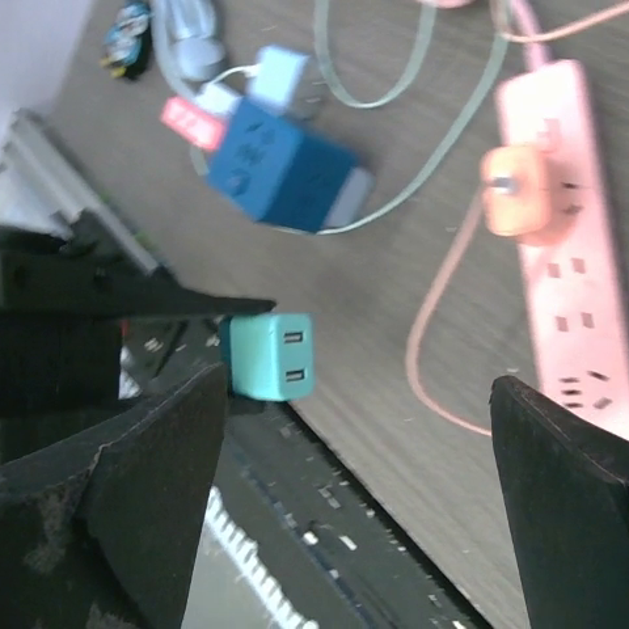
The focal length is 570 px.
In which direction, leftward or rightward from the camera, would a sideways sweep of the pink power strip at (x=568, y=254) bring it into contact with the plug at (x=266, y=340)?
Leftward.
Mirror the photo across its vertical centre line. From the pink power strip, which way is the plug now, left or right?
Right.
